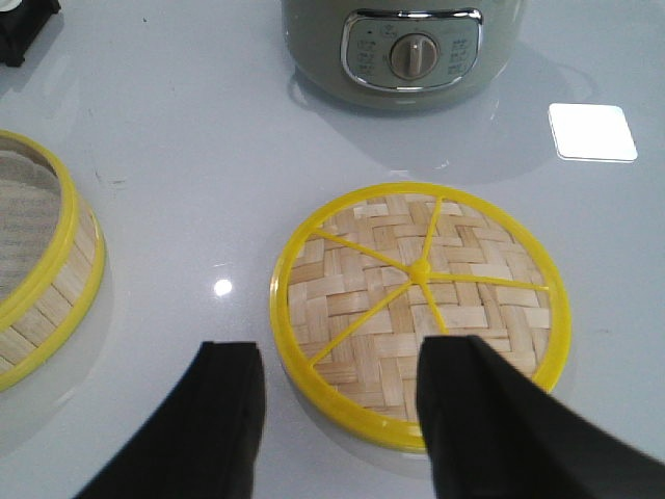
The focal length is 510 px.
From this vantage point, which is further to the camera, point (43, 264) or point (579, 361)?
point (579, 361)

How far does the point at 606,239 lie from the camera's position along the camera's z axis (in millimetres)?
442

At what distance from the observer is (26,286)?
0.341 meters

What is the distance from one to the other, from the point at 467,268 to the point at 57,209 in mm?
331

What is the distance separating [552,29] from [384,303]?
18.18 inches

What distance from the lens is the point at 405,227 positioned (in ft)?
1.348

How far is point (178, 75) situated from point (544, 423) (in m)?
0.585

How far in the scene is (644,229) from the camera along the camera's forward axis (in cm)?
44.8

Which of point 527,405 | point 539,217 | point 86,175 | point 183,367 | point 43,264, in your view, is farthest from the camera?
point 86,175

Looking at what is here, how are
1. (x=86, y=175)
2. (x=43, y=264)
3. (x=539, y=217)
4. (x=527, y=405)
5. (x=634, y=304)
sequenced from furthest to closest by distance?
(x=86, y=175)
(x=539, y=217)
(x=634, y=304)
(x=43, y=264)
(x=527, y=405)

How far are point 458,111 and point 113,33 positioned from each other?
42.6 centimetres

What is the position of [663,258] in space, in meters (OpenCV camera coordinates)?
(0.278, 0.017, 0.430)

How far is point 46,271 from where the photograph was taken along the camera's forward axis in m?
0.352

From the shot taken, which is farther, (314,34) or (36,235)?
(314,34)

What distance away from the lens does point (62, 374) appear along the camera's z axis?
374 millimetres

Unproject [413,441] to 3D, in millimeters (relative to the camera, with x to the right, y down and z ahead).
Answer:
(53, 128, 325)

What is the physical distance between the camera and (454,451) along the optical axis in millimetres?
82

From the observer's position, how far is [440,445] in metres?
0.090

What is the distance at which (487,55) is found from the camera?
481 mm

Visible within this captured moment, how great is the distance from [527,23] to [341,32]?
307 mm

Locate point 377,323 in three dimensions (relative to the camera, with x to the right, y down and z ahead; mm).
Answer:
(34, 61, 360)

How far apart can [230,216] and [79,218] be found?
12.2cm

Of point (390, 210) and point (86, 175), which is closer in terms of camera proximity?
point (390, 210)
